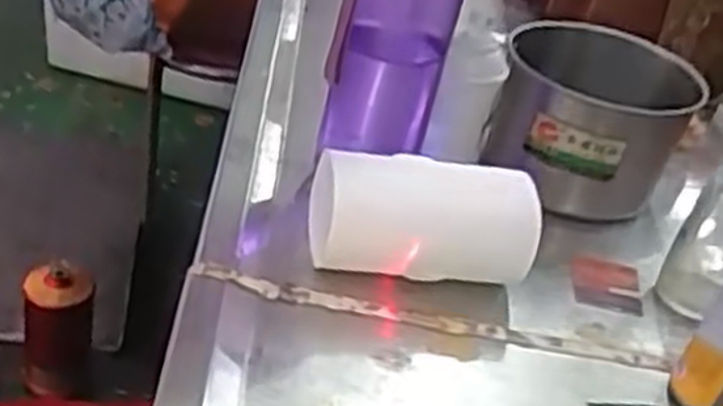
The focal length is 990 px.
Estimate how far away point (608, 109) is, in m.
0.684
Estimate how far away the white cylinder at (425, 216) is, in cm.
61.5
